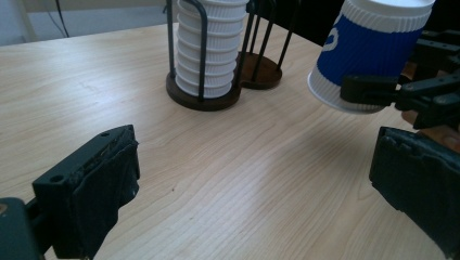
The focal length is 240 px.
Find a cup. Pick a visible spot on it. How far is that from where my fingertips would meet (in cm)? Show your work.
Where the fingertips would meet: pixel (251, 134), depth ≈ 11.2 cm
Cup: pixel (374, 35), depth ≈ 17.6 cm
Ahead = object depth − fingertip depth = 17.6 − 11.2 = 6.4 cm
Right of the fingertips ≈ 9.9 cm
Down from the fingertips ≈ -7.4 cm
Straight-line distance = √(ahead² + right² + down²) = √(6.4² + 9.9² + (-7.4)²) = 13.9 cm
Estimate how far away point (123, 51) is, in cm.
38.6
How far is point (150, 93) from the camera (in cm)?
31.6
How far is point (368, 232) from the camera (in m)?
0.217
